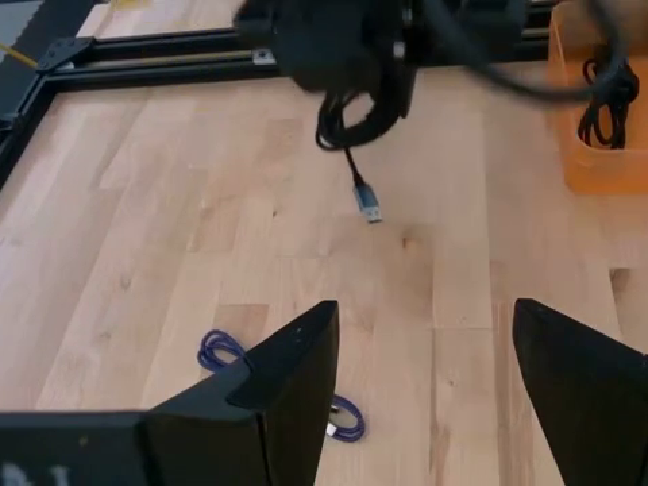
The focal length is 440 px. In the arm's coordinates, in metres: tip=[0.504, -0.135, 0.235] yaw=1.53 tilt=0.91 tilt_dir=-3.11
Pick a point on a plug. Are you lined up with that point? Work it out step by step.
Plug: at (370, 209)
Spot straight below the gripper: (434, 446)
Error right in the picture ≈ -0.045 m
Error up in the picture ≈ 0.198 m
Picture right, in the arm's axes = (cos(yaw), sin(yaw)) = (cos(1.53), sin(1.53)) = (0.041, 0.999)
Picture up, in the arm's axes = (-sin(yaw), cos(yaw)) = (-0.999, 0.041)
Move = error right × picture right + error up × picture up = -0.045 × (0.041, 0.999) + 0.198 × (-0.999, 0.041) = (-0.200, -0.037) m
Goal = tip + move = (0.504, -0.135) + (-0.200, -0.037) = (0.304, -0.172) m
Length of the move = √((-0.200)² + (-0.037)²) = 0.203 m
Lined up (within 0.02 m)? 0.203 ≥ 0.02, so no
